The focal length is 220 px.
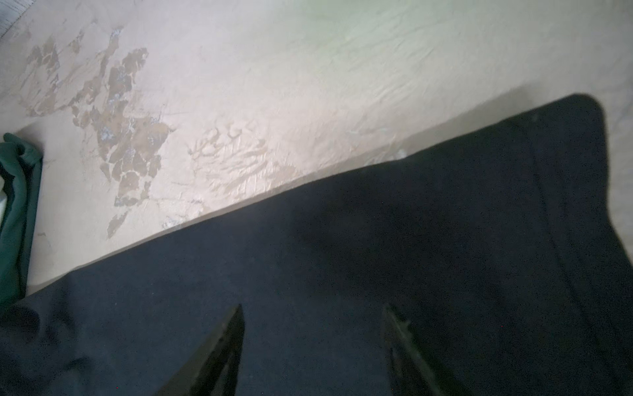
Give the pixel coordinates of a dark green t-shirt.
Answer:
(16, 205)

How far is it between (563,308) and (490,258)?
0.028 m

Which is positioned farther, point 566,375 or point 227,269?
point 227,269

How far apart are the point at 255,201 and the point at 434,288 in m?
0.117

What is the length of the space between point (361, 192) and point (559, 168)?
8.3 cm

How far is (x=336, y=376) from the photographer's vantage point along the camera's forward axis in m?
0.126

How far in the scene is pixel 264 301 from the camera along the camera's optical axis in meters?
0.146

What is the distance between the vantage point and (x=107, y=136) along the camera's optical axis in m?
0.225

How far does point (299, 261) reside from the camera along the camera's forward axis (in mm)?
139

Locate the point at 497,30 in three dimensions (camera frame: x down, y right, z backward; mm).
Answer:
(-79, 95, -114)

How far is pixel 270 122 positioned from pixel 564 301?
0.172 meters

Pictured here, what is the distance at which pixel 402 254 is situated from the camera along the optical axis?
0.116 m

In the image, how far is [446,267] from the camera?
107mm

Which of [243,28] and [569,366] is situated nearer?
[569,366]

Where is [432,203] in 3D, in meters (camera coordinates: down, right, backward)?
(0.004, 0.059, -0.109)

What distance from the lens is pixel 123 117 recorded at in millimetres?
218

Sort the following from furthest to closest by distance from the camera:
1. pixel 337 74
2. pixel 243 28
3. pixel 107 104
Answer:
1. pixel 107 104
2. pixel 243 28
3. pixel 337 74

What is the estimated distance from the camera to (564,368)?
0.088m
